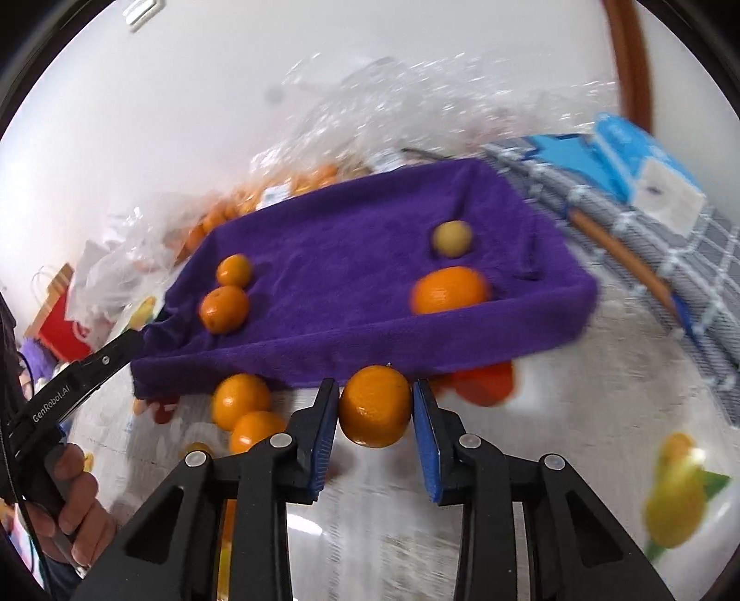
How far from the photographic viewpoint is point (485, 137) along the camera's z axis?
11.67 inches

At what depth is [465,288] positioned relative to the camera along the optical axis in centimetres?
13.8

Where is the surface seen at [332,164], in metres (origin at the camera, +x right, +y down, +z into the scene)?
(-0.059, -0.207, 0.349)

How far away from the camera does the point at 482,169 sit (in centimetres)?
23.8

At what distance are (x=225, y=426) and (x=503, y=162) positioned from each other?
30.4 centimetres

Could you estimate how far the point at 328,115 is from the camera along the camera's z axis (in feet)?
1.120

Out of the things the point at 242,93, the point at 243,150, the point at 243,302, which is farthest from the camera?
the point at 243,150

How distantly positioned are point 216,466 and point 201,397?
14.9 cm

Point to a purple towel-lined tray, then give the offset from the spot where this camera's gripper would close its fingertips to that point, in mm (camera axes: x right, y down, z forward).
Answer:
[352, 241], offset (-22, -104, 124)

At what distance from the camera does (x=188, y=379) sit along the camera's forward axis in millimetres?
170

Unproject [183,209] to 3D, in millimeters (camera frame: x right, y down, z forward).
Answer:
(-282, -156, 329)

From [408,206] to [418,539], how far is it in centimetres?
26.5

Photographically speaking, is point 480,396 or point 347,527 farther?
point 480,396

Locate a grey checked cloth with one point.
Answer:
(670, 241)

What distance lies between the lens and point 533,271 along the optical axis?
0.157 metres

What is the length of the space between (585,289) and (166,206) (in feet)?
1.509

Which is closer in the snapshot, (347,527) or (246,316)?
(347,527)

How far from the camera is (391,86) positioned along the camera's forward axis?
1.016 ft

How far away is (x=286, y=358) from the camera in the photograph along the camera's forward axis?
0.481 ft
